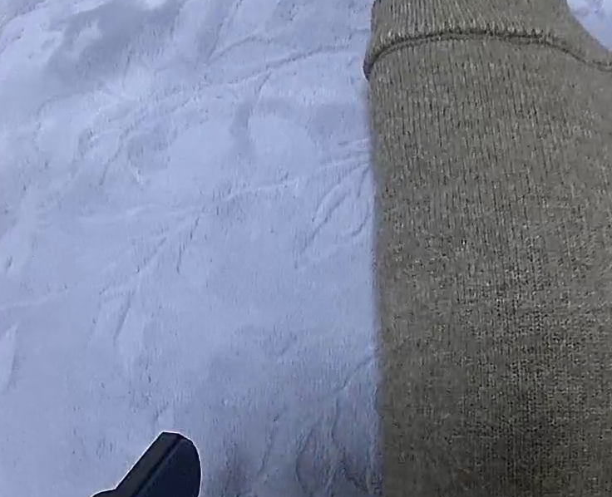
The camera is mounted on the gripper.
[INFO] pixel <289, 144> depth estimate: 17.4 centimetres
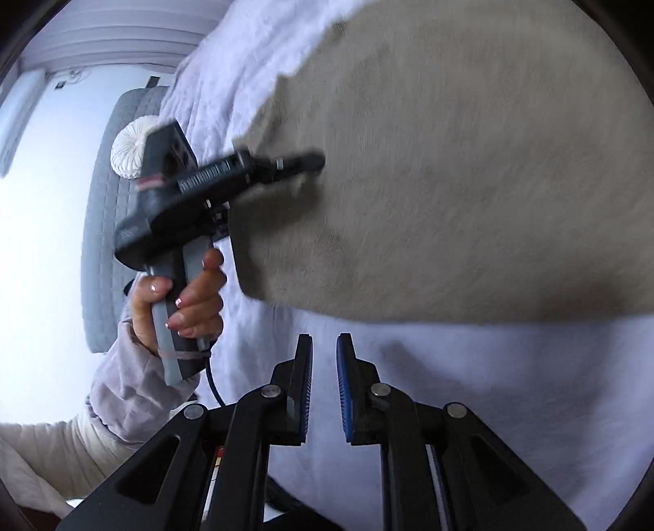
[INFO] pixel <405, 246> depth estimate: 14.0 centimetres
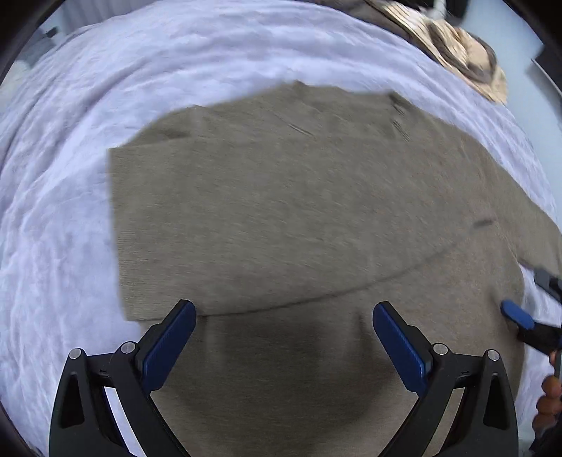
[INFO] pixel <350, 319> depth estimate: 13.1 centimetres
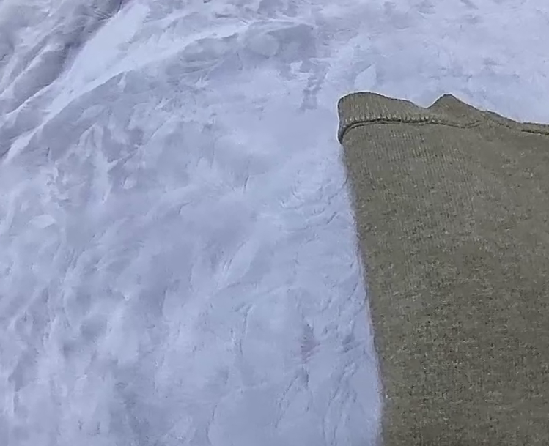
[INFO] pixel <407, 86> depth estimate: 31.0 centimetres
